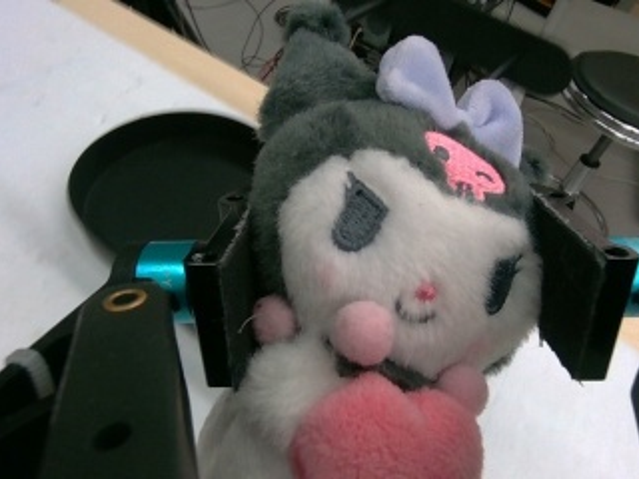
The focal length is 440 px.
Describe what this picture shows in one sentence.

A dark grey and white plush character with a lilac bow and a pink heart is between the black jaws of a gripper, with a black round pan or dish on a white surface behind it.

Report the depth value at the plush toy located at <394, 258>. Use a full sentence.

The z-distance from the camera to the plush toy located at <394, 258> is 0.080 m.

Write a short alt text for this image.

A gripper's jaws on either side of a soft toy's head above a white tabletop.

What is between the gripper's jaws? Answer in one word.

Plush

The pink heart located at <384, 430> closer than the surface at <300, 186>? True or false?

True

